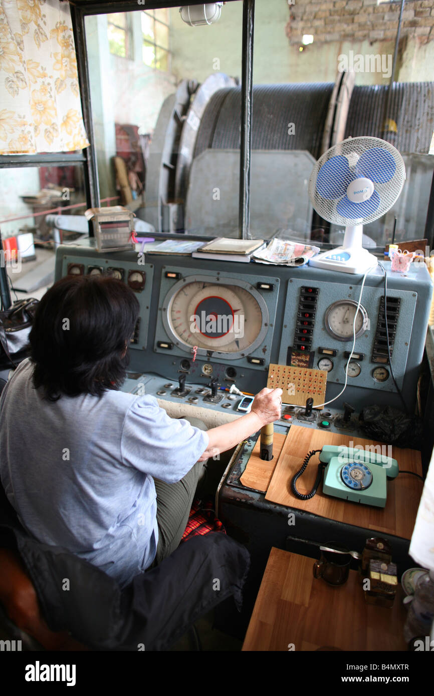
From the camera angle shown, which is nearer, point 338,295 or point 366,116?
point 338,295

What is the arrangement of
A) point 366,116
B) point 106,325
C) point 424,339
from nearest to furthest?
point 106,325 → point 424,339 → point 366,116

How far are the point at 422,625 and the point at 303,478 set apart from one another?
0.59 metres

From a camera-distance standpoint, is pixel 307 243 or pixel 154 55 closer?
pixel 307 243

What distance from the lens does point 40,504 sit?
1201 millimetres

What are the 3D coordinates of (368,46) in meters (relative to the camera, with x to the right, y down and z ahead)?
(2.24, -4.46, 6.43)

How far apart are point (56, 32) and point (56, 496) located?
2.57m

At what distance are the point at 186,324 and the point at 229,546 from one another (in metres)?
1.27

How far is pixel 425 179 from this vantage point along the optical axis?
3.75 m

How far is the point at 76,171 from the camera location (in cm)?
855

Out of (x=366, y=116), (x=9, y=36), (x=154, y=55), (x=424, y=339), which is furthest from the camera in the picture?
(x=154, y=55)

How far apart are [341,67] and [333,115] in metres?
3.33

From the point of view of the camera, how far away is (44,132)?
2.47 meters

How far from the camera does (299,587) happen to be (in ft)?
4.31

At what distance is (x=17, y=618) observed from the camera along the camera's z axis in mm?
968

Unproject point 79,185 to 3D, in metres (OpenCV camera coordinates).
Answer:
(-2.75, -3.26, 8.70)

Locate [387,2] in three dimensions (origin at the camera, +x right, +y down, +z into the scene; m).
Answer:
(2.22, -4.50, 5.66)

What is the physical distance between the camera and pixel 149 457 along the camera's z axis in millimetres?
1195

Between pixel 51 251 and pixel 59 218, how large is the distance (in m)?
0.82

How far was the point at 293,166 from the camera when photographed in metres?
3.90

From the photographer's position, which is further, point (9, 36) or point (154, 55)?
point (154, 55)

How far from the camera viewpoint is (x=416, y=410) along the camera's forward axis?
6.51 feet

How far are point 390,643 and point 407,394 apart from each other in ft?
3.32
